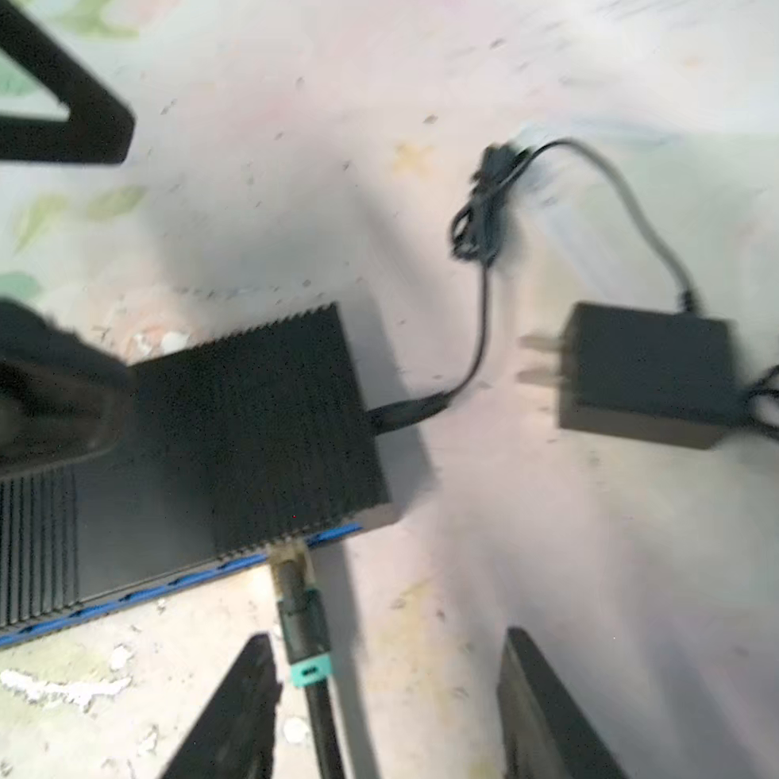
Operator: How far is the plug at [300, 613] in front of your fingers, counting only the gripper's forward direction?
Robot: Approximately 4.1 cm
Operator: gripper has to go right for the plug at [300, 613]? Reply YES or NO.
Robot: NO
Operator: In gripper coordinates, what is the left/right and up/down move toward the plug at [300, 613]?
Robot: 2.1 cm to the left, 4.0 cm down
